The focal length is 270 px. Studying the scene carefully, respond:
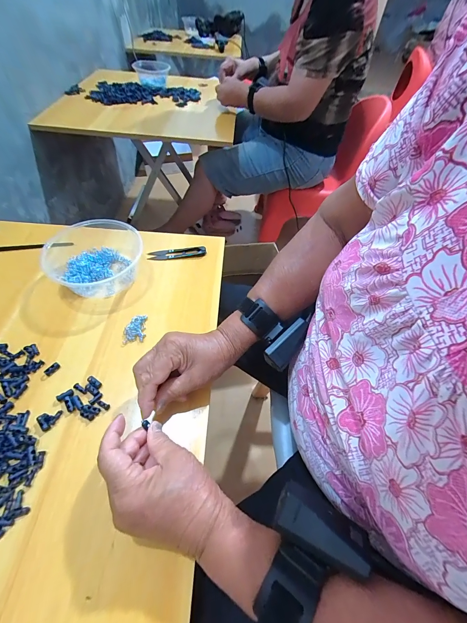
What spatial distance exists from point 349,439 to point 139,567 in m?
0.23

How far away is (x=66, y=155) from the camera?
0.86 m

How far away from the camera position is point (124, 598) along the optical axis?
0.24 metres

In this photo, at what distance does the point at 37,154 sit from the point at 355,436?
3.470ft

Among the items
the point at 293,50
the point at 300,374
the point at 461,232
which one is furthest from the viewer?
the point at 293,50

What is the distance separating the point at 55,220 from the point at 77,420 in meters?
0.85

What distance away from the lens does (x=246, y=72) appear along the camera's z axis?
965 millimetres

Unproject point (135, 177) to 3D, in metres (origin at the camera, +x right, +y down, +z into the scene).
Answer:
(-0.557, -0.762, 1.527)

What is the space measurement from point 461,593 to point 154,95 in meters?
1.30

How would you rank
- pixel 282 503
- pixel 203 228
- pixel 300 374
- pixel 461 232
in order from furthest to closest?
pixel 203 228 > pixel 300 374 > pixel 282 503 > pixel 461 232

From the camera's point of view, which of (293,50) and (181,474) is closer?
(181,474)

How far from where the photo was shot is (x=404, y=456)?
169 millimetres

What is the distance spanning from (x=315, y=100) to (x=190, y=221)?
0.62 meters

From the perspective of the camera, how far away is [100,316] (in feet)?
1.32

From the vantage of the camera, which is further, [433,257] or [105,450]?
[105,450]

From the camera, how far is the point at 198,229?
4.054 feet

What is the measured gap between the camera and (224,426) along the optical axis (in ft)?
2.57

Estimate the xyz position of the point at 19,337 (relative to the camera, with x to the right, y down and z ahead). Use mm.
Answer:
(-294, 36, 368)

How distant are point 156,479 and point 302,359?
205 mm

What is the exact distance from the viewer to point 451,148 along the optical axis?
0.17 meters

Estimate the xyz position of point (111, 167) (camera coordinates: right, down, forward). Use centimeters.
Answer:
(-58.4, -68.7, 127.9)

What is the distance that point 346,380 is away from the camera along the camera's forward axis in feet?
0.75

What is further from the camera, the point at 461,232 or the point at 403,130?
the point at 403,130
